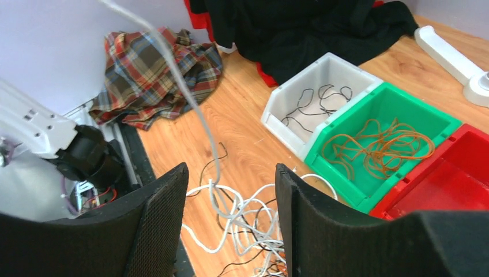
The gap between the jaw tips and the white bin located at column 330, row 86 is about 422 mm.
